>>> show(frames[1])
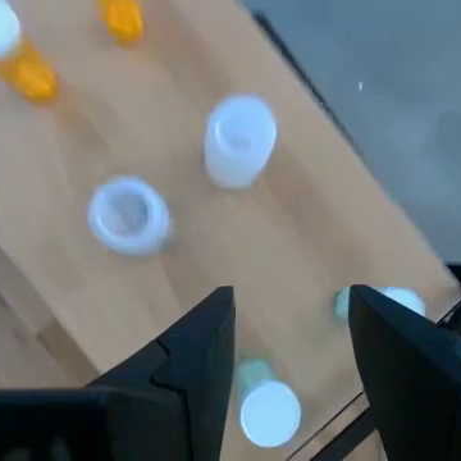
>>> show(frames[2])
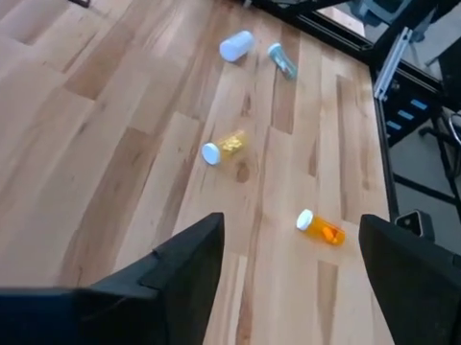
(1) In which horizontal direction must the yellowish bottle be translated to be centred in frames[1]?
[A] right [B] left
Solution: [A]
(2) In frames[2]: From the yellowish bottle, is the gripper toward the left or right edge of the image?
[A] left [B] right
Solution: [A]
